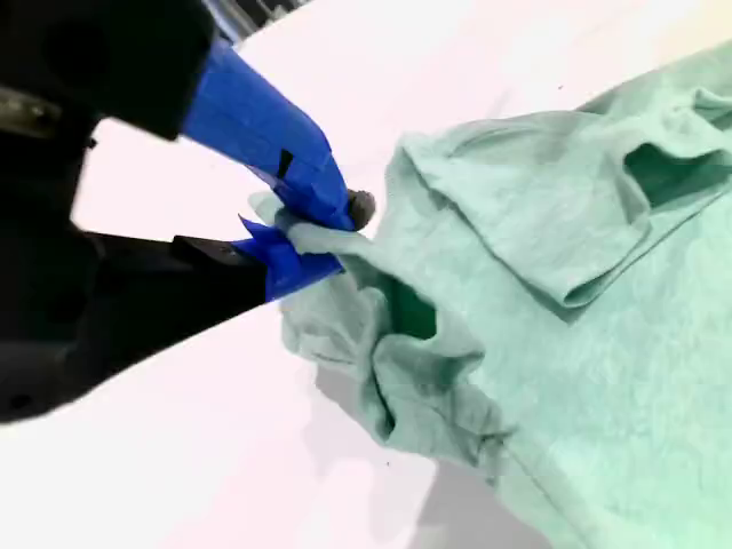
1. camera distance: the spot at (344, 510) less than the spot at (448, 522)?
No.
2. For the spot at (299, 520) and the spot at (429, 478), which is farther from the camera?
I'd go with the spot at (299, 520).
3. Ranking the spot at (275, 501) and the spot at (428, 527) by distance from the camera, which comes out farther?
The spot at (275, 501), it's more distant.
